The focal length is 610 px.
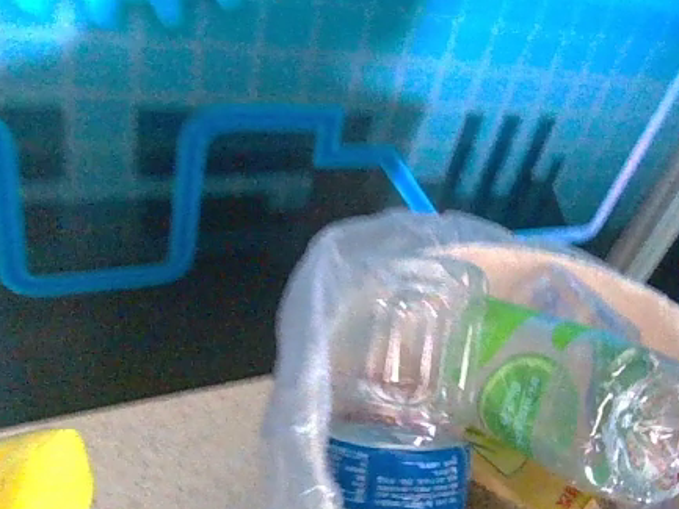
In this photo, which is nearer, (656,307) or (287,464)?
(287,464)

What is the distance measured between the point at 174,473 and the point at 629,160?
0.543 m

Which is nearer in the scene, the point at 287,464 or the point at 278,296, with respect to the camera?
the point at 287,464

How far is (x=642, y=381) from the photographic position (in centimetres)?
20.9

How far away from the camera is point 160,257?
47.4 cm

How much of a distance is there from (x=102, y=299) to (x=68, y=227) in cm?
7.4

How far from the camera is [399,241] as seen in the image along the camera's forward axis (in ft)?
1.020

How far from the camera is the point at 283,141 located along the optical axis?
451mm

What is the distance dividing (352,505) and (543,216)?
1.611ft

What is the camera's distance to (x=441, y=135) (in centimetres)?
50.9

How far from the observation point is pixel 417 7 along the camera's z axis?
16.60 inches

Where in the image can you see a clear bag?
(300, 384)

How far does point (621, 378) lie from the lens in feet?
0.692

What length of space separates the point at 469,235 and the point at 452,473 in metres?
0.148

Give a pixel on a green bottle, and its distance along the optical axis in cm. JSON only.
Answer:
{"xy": [533, 390], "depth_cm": 22.8}

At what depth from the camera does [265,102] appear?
1.394 feet

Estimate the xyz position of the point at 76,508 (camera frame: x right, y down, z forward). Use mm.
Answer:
(-39, 38, 94)

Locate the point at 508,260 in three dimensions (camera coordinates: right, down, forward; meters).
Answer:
(0.098, 0.004, 0.347)

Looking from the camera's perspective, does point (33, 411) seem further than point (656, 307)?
Yes
